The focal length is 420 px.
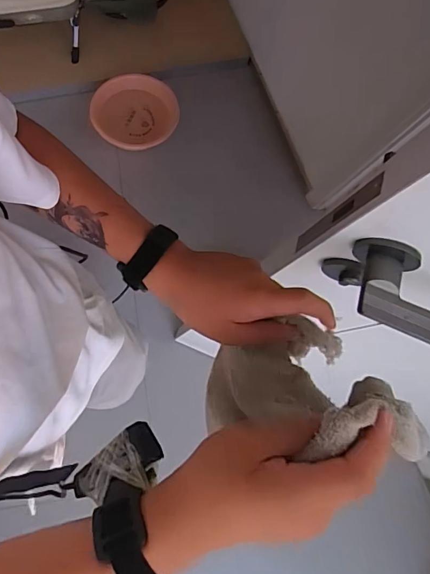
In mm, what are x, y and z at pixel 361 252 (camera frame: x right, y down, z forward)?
(127, -41, 410)

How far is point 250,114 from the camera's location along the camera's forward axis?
186.4 centimetres

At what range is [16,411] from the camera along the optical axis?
1.015ft

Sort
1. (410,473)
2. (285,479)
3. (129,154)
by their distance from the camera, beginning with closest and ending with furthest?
(285,479) → (410,473) → (129,154)

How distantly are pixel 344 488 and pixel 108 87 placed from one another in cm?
159.9

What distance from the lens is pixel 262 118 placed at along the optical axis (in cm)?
186.9

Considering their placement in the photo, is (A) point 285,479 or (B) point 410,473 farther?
(B) point 410,473

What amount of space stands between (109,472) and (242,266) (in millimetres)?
195

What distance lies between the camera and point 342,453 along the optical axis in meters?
0.303

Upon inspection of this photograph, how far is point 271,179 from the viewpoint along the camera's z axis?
1.994m

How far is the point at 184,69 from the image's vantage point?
5.583 ft

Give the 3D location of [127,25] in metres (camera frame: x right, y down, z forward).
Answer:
(-0.350, -1.092, 1.491)

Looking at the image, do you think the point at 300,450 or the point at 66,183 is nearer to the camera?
the point at 300,450

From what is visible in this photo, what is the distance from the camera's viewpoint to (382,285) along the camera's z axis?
0.394 meters

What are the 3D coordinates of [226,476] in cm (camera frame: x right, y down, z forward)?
(0.2, 11.5, 31.6)

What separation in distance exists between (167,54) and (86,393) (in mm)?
1591

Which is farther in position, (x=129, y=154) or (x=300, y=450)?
(x=129, y=154)

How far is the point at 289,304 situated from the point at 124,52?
5.374ft

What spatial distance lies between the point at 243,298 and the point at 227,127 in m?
1.738

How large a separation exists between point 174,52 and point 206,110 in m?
0.311

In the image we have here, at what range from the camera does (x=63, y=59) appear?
151.8 centimetres

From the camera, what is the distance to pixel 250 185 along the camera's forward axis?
6.732ft

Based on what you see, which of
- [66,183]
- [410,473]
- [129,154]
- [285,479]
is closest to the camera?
[285,479]
